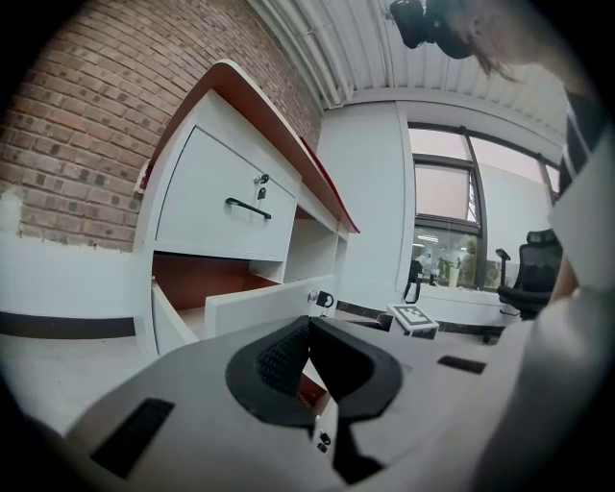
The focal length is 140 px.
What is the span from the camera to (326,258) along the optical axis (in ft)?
2.898

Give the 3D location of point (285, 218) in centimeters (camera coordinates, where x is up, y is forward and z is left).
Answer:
(7.4, 38.7, 5.4)

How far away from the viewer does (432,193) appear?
53.59 inches

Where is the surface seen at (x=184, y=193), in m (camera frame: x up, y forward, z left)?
(0.074, 0.164, 0.171)

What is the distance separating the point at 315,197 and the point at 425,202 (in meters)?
1.617

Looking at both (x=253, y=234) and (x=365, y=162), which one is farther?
(x=365, y=162)

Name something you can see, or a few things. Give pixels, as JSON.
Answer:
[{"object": "drawer", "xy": [241, 298]}, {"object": "office chair", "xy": [533, 274]}]

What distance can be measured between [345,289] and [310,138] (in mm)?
1769

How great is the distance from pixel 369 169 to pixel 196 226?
1675 mm

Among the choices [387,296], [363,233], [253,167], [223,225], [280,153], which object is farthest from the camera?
[363,233]

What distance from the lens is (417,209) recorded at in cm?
141.5

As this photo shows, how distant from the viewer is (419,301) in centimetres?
105.0

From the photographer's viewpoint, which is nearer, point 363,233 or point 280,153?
point 280,153

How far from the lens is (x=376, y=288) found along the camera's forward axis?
122.7cm

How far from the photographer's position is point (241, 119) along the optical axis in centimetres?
21.0

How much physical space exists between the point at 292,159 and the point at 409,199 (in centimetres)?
135.6

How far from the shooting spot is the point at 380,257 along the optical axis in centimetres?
125.5

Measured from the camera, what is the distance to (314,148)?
164.4 cm
